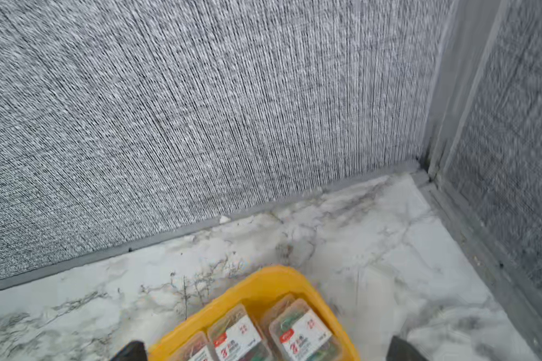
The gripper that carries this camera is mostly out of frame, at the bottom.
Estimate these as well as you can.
Prompt: Along the approach axis only, how far from the fingertips to the paper clips located at x=238, y=342?
a: 65.9 cm b: 140.6 cm c: 30.9 cm d: 14.5 cm
Response: d

Prompt: Am I to the right of the paper clips located at x=238, y=342, meaning I should slide left?
a: Yes b: No
Response: a

